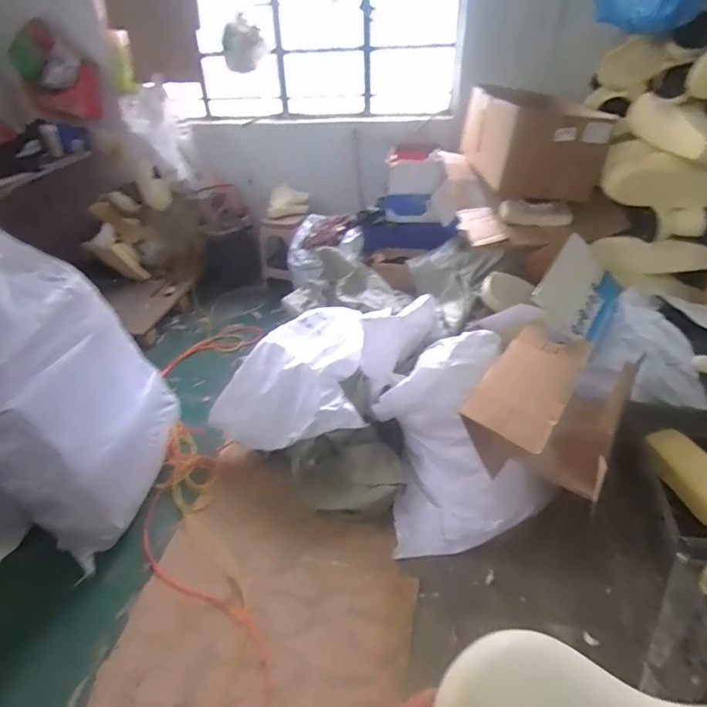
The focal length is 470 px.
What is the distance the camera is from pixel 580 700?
0.938 ft

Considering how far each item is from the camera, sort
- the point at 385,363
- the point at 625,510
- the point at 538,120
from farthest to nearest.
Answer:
the point at 538,120, the point at 385,363, the point at 625,510

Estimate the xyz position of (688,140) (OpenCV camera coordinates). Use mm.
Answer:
(1180, -750, 1666)

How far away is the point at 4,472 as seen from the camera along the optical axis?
1415mm

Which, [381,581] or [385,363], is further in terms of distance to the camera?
[385,363]

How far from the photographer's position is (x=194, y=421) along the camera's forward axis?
2175mm

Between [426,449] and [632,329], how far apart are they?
809 millimetres

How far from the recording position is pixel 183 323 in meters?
2.680

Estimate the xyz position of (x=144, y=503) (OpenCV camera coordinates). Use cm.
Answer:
(-76.0, 54.7, 172.1)

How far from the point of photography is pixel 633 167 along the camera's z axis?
1.776m

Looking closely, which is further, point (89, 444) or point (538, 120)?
point (538, 120)

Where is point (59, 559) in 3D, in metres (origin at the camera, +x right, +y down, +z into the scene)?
(-0.963, 0.675, 1.545)

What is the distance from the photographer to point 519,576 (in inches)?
56.77

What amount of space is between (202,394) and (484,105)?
193.0 centimetres

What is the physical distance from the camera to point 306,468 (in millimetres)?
1684

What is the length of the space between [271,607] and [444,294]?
1.426 m

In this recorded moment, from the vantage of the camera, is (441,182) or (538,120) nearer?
(538,120)

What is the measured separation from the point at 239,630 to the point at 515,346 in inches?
47.46

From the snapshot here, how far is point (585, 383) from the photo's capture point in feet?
5.481

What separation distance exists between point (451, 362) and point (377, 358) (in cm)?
40.7

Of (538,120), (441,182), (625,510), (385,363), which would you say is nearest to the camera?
(625,510)

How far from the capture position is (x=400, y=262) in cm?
250.9

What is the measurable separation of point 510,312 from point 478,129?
3.425ft
